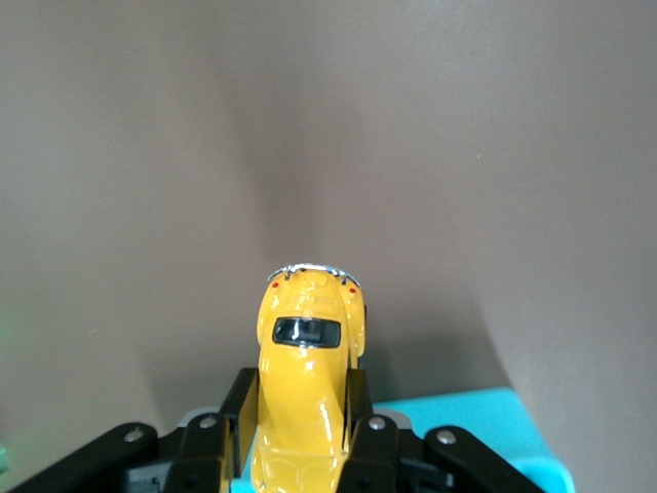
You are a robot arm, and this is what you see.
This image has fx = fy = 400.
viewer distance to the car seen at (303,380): 15 cm
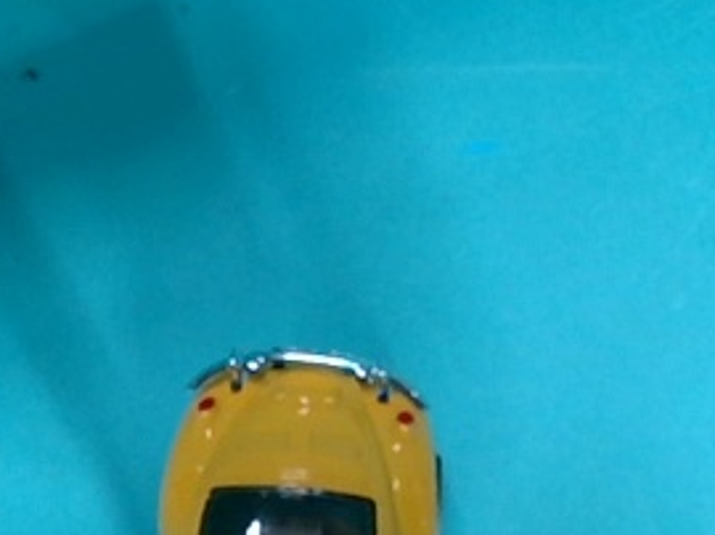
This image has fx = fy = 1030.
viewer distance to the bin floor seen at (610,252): 19 cm
